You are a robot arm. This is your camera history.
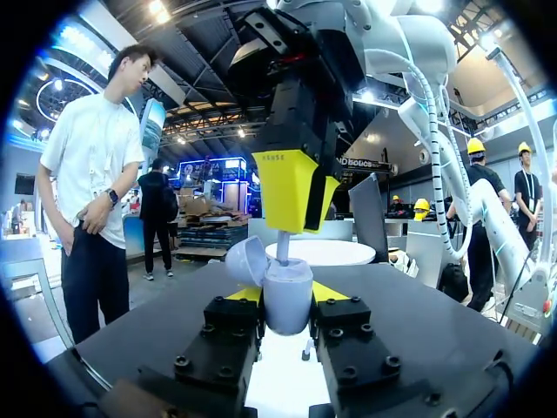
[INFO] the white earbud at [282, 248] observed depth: 9.5 cm
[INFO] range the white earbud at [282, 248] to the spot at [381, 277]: 50.6 cm
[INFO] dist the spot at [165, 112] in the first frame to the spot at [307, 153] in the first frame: 421.3 cm
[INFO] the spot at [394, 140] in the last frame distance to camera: 541.8 cm
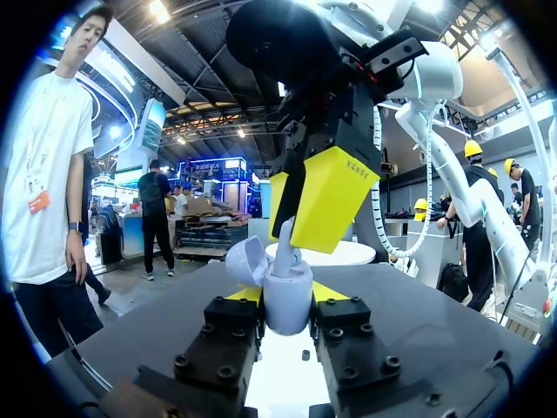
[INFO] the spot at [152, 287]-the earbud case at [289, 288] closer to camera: The earbud case at [289, 288]
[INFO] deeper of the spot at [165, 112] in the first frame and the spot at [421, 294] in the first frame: The spot at [165, 112] in the first frame
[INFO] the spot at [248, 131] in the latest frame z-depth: 577.0 cm
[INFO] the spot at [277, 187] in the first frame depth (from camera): 8.1 cm
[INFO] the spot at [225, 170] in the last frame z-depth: 559.0 cm
